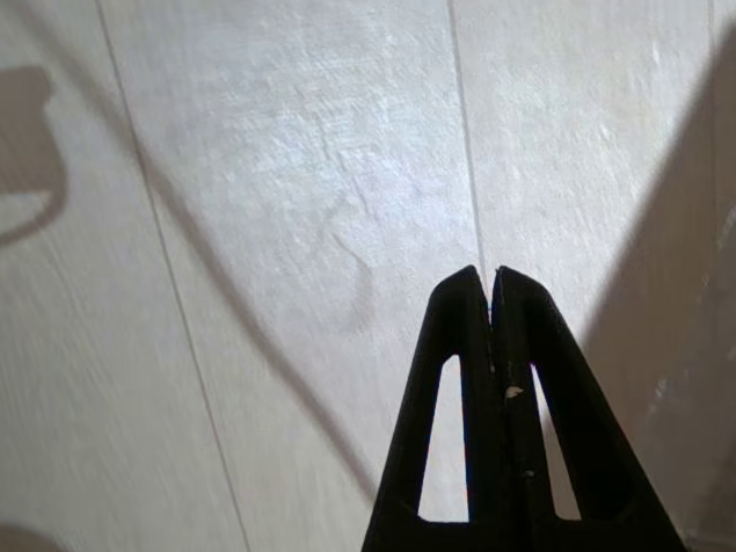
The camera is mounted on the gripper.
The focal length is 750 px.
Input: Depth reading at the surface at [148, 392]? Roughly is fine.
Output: About 47cm.
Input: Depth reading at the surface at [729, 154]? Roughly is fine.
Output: About 55cm.
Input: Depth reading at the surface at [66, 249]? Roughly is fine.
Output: About 44cm.
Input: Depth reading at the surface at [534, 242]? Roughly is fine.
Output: About 52cm.
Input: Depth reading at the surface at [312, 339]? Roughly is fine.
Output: About 49cm.
